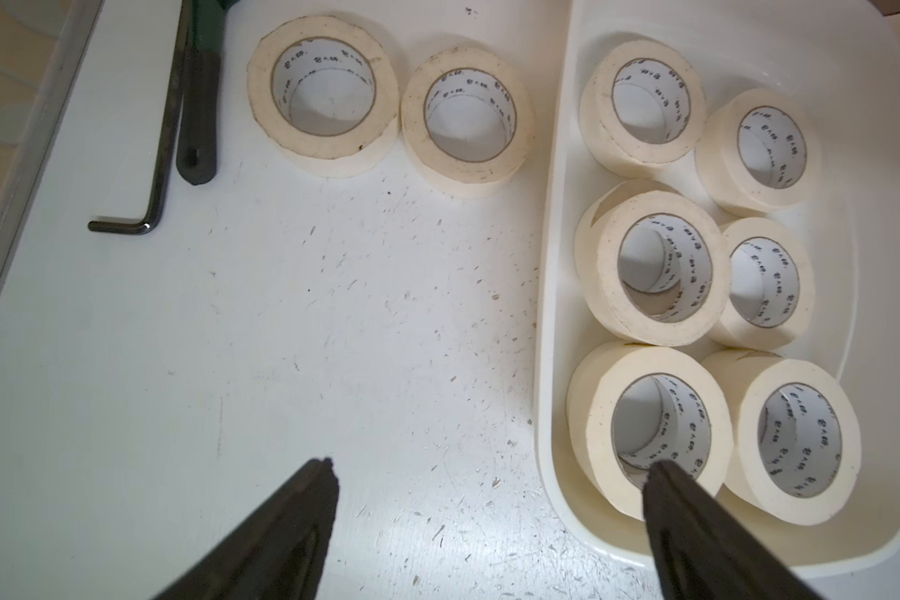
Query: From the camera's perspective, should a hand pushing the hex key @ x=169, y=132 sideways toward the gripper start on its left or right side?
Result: Left
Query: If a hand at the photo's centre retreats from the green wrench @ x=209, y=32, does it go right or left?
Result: Right
